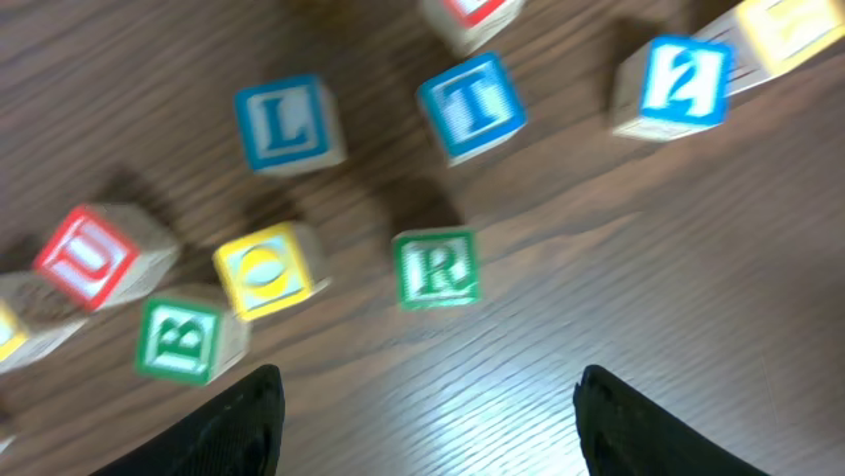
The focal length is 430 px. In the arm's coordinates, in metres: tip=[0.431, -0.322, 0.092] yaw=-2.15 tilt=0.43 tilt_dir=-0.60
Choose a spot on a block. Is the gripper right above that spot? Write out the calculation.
Block: at (470, 103)
Spot straight below the gripper: (421, 309)
Error right in the picture: about 0.018 m
Error up in the picture: about 0.081 m
Picture right, in the arm's axes = (cos(yaw), sin(yaw)) = (cos(-2.15), sin(-2.15)) = (-0.547, -0.837)
Picture up, in the arm's axes = (-sin(yaw), cos(yaw)) = (0.837, -0.547)
Move = error right * picture right + error up * picture up = 0.018 * (-0.547, -0.837) + 0.081 * (0.837, -0.547) = (0.058, -0.059) m
New position = tip + move = (0.431, -0.322) + (0.058, -0.059) = (0.489, -0.381) m
Distance to move = sqrt(0.058^2 + (-0.059)^2) = 0.083 m
Lined up (within 0.02 m)? 0.083 >= 0.02, so no
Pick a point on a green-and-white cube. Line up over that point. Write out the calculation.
Green-and-white cube: at (436, 255)
Spot straight below the gripper: (421, 309)
Error right in the picture: about 0.006 m
Error up in the picture: about 0.025 m
Picture right, in the arm's axes = (cos(yaw), sin(yaw)) = (cos(-2.15), sin(-2.15)) = (-0.547, -0.837)
Picture up, in the arm's axes = (-sin(yaw), cos(yaw)) = (0.837, -0.547)
Move = error right * picture right + error up * picture up = 0.006 * (-0.547, -0.837) + 0.025 * (0.837, -0.547) = (0.018, -0.019) m
New position = tip + move = (0.431, -0.322) + (0.018, -0.019) = (0.449, -0.341) m
Distance to move = sqrt(0.018^2 + (-0.019)^2) = 0.026 m
Lined up before the move (within 0.02 m)? 0.026 >= 0.02, so no
